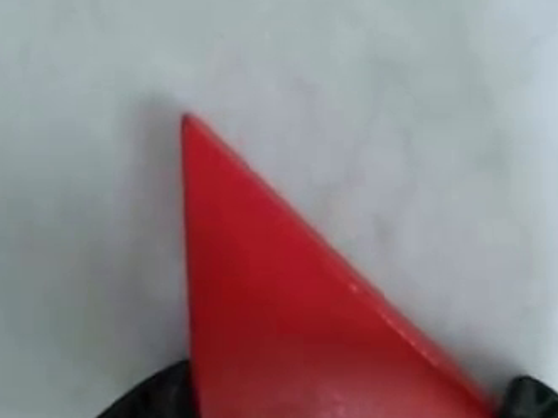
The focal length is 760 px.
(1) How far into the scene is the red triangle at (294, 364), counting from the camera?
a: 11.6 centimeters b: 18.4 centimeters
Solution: a
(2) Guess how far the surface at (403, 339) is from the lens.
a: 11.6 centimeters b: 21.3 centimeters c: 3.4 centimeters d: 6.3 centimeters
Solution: a
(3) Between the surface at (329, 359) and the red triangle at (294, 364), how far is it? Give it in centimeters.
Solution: 0.6 centimeters
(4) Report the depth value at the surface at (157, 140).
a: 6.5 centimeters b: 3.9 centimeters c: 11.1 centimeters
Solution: c
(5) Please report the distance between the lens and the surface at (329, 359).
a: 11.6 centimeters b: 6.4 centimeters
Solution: a
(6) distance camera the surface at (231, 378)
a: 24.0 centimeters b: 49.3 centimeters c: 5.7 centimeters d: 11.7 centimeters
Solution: d
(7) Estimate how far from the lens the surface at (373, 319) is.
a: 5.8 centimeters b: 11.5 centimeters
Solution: b
